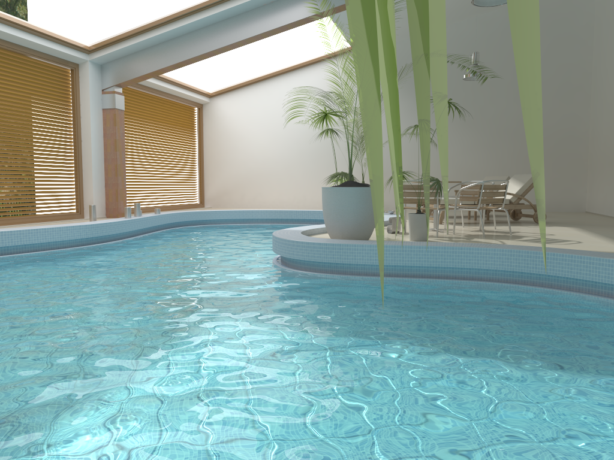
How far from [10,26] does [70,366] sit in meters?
7.74

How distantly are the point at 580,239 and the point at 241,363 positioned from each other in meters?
5.27

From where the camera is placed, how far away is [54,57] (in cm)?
966

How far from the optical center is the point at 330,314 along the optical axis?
3824mm

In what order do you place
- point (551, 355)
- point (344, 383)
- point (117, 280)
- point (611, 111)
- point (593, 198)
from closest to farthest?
point (344, 383) → point (551, 355) → point (117, 280) → point (611, 111) → point (593, 198)

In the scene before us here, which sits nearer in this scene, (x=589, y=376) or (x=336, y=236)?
(x=589, y=376)

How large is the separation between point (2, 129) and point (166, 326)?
23.6ft

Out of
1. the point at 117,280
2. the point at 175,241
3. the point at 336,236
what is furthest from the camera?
the point at 175,241

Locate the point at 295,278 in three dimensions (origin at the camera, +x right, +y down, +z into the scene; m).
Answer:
(-0.11, 0.48, 5.27)

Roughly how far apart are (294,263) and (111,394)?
11.9 ft

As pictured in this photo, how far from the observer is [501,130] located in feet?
43.9

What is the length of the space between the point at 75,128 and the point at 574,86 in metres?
11.4

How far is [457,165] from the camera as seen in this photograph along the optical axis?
1374 centimetres

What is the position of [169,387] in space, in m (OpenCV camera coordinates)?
(-0.63, 0.72, 2.44)

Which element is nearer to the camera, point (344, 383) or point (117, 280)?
point (344, 383)

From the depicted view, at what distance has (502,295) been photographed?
4.47 metres

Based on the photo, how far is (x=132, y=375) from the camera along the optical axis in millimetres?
2588

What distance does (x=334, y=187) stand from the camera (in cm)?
588

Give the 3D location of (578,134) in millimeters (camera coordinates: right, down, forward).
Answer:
(6606, -2328, 12946)

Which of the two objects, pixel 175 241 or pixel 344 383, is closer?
pixel 344 383

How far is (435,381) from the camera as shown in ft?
8.23

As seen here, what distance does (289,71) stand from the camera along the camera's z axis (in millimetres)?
14674

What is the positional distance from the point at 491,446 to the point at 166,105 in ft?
44.4
